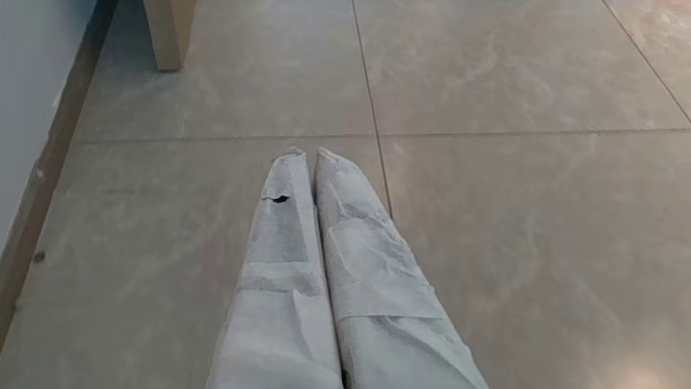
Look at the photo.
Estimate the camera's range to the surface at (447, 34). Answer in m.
1.401 metres.
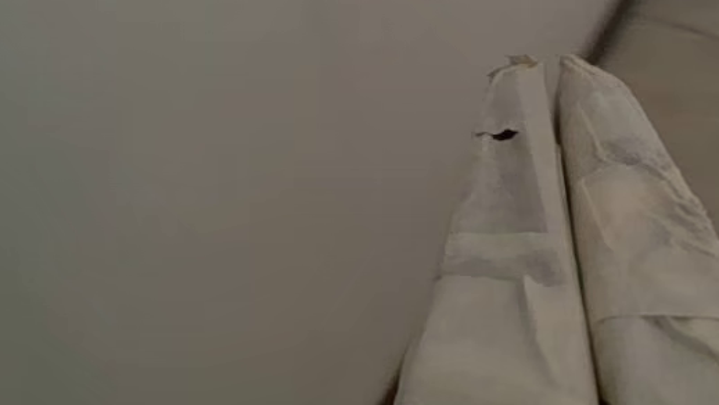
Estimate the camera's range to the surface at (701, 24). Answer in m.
1.083 metres.
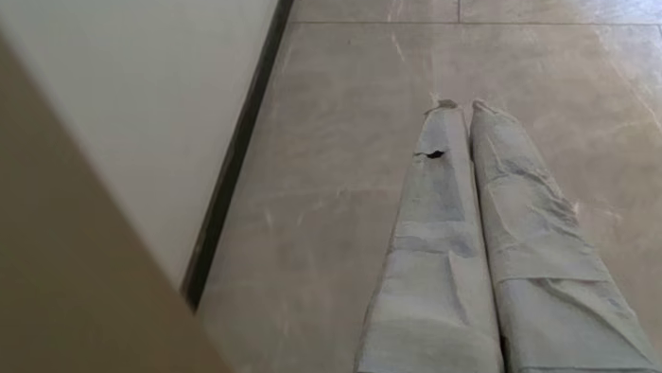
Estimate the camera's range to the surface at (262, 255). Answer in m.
0.948 metres.
